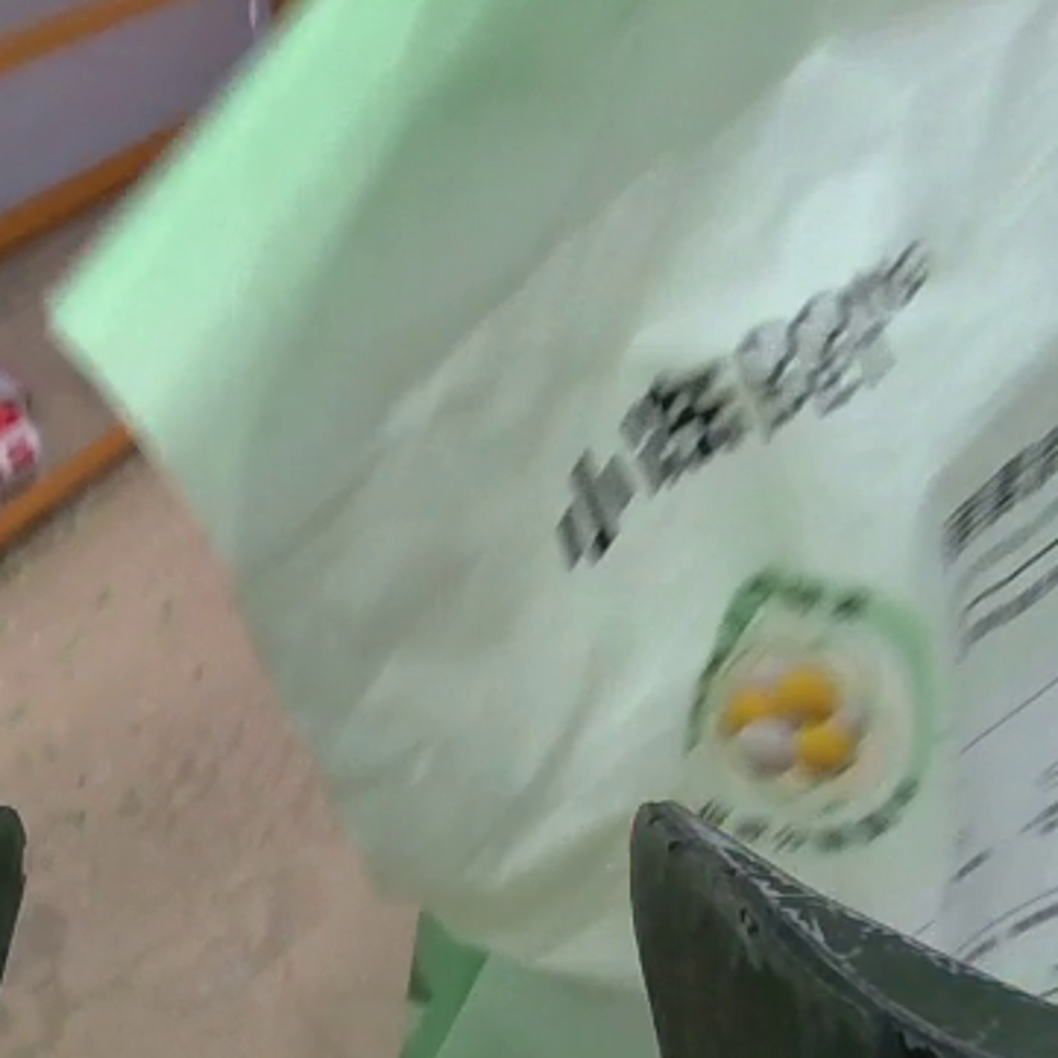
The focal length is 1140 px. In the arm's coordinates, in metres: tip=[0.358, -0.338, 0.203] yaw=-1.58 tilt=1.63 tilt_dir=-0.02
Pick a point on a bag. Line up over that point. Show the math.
Bag: pixel (713, 367)
Spot straight below the gripper: (324, 831)
Gap right in the image ≈ 0.053 m
Gap up in the image ≈ 0.041 m
Image right, in the arm's axes = (cos(yaw), sin(yaw)) = (cos(-1.58), sin(-1.58)) = (-0.009, -1.000)
Image up, in the arm's axes = (-sin(yaw), cos(yaw)) = (1.000, -0.009)
Move = gap right × image right + gap up × image up = 0.053 × (-0.009, -1.000) + 0.041 × (1.000, -0.009) = (0.041, -0.053) m
New position = tip + move = (0.358, -0.338) + (0.041, -0.053) = (0.399, -0.391) m
Distance to move = √(0.041² + (-0.053)²) = 0.067 m
Lined up before the move (within 0.02 m)? 0.067 ≥ 0.02, so no
